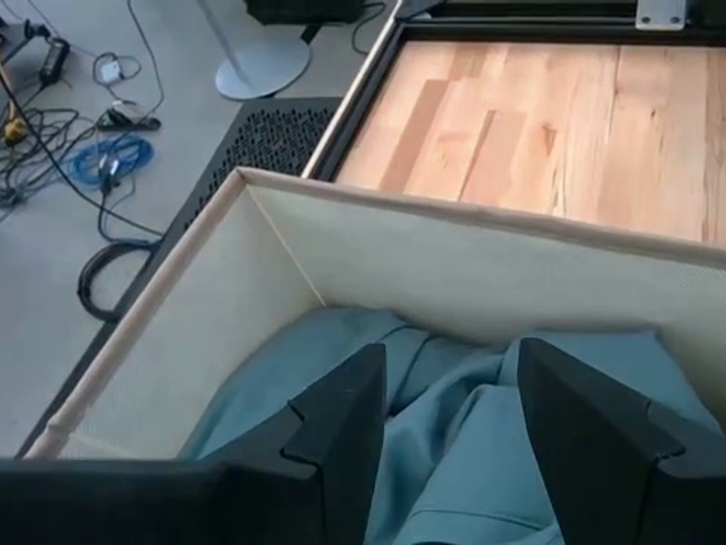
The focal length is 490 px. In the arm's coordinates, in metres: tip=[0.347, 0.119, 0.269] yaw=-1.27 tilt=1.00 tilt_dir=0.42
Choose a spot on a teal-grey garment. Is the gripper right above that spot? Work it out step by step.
Teal-grey garment: pixel (460, 491)
Where the gripper would land: (489, 487)
Gap right in the image ≈ -0.012 m
Gap up in the image ≈ -0.002 m
Image right, in the arm's axes = (cos(yaw), sin(yaw)) = (cos(-1.27), sin(-1.27)) = (0.296, -0.955)
Image up, in the arm's axes = (-sin(yaw), cos(yaw)) = (0.955, 0.296)
Move = gap right × image right + gap up × image up = -0.012 × (0.296, -0.955) + (-0.002) × (0.955, 0.296) = (-0.005, 0.011) m
Goal = tip + move = (0.347, 0.119) + (-0.005, 0.011) = (0.342, 0.130) m
Length of the move = √((-0.005)² + 0.011²) = 0.012 m
Lined up (within 0.02 m)? 0.012 < 0.02, so yes
